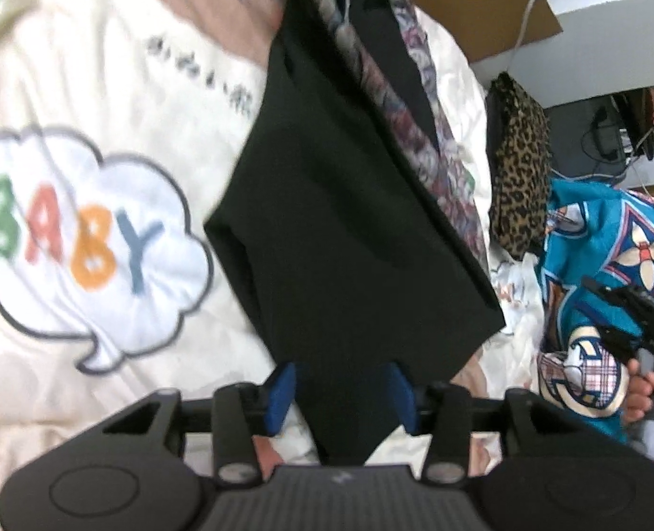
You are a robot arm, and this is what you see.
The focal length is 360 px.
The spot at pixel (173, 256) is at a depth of 18.9 centimetres.
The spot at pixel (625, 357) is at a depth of 32.0 centimetres.
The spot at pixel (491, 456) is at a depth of 41.8 centimetres.
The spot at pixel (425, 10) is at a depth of 47.1 centimetres.
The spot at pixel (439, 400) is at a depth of 9.3 centimetres.
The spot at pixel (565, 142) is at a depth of 74.8 centimetres.
